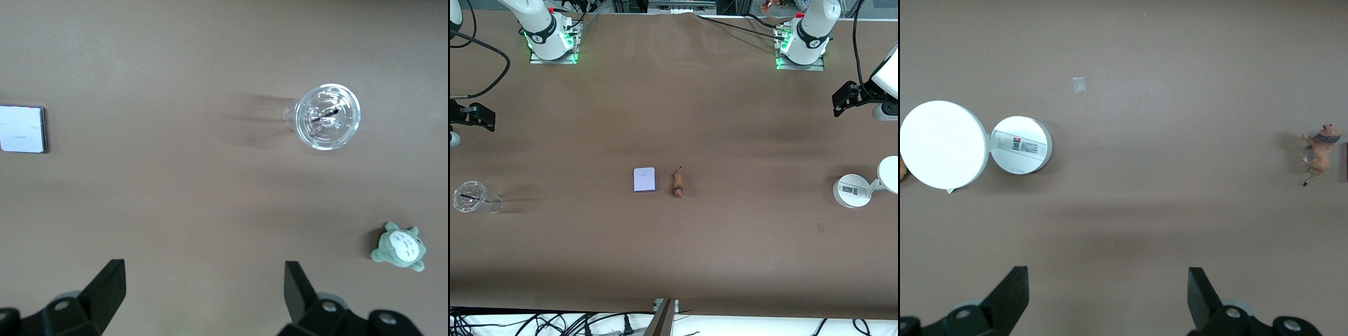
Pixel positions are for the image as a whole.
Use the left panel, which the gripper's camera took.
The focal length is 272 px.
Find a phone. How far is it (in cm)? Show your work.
Location: (23, 128)
Endpoints: (23, 106), (23, 152)
Size in the image = 152 - 106 = 46 px
Physical size ≈ 8.6 cm
Depth = focal length * physical size / size in the image = 272 * 8.6 / 46 = 50.9 cm
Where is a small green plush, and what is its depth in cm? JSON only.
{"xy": [400, 247], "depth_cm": 54.9}
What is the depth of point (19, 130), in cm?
49.8
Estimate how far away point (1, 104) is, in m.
0.502
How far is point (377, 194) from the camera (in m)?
0.586
